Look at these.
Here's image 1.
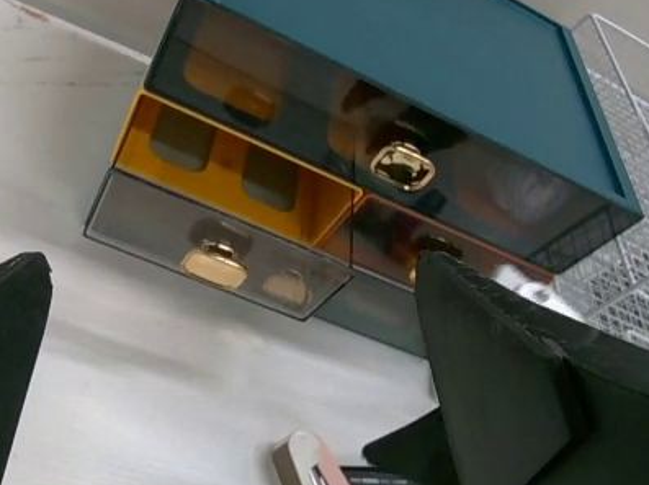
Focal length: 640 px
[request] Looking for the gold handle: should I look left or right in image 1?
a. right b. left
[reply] b.
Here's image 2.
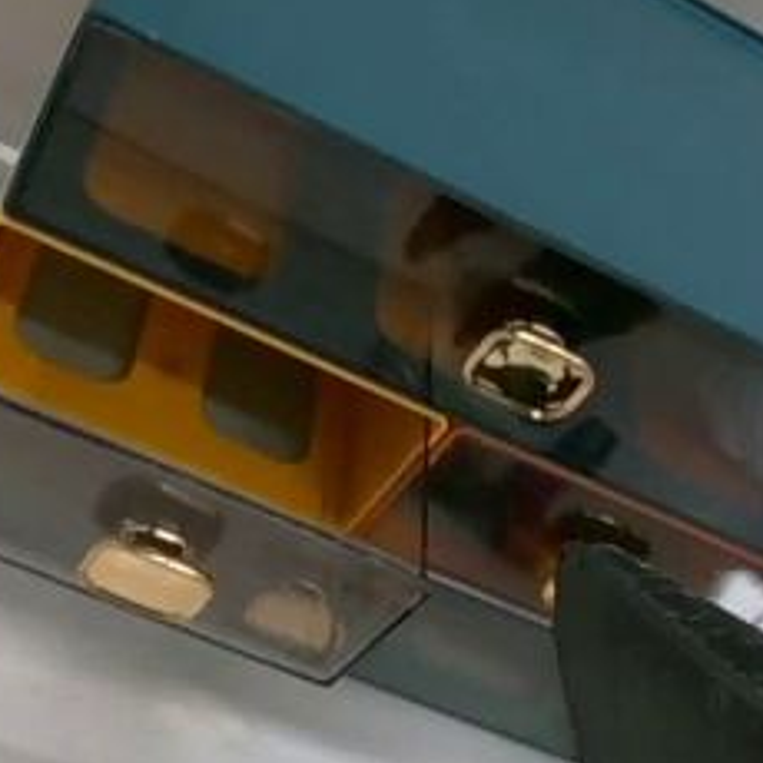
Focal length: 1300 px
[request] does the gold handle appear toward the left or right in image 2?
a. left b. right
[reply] a.
